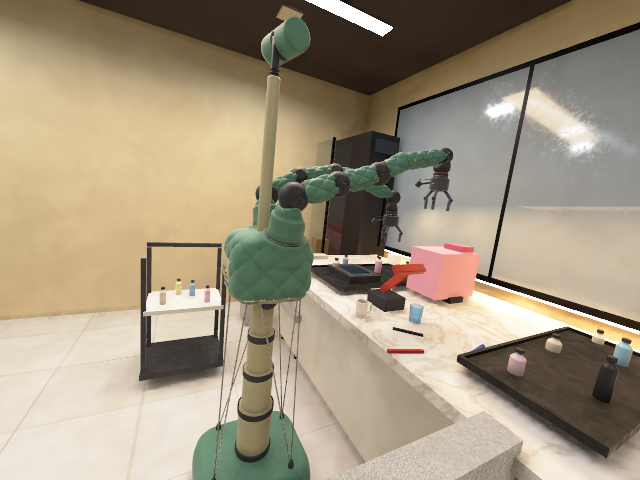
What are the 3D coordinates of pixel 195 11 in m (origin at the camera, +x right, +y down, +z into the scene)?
(-1.119, -2.053, 2.437)

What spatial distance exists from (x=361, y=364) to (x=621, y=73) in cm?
234.7

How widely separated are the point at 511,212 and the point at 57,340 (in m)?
4.003

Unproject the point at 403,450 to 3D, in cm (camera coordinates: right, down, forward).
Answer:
(20.7, 52.1, 67.1)

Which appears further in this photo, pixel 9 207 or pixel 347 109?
pixel 347 109

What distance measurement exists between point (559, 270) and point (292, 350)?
2.179 metres

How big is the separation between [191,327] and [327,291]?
5.816 ft

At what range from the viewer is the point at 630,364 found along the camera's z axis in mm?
1210

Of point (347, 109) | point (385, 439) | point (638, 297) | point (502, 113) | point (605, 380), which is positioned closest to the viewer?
point (605, 380)

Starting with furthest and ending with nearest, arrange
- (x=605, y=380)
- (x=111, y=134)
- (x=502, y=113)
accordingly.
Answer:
(x=111, y=134), (x=502, y=113), (x=605, y=380)

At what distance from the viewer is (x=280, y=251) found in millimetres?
1033

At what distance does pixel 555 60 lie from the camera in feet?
6.356

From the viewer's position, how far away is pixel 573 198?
6.010 feet

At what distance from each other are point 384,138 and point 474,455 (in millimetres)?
3060

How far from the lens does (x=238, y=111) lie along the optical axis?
3.204m

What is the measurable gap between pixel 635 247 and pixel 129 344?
12.316ft

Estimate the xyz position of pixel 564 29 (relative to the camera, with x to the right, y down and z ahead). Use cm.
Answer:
(173.7, -149.6, 192.7)

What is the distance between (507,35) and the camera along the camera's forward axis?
2.268 m

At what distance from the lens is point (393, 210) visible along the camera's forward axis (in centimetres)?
146.5

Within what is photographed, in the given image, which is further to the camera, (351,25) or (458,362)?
(351,25)

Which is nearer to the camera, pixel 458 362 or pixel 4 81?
pixel 458 362

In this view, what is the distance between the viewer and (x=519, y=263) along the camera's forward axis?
2.115 m

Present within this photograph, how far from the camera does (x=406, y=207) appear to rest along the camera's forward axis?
10.462 ft
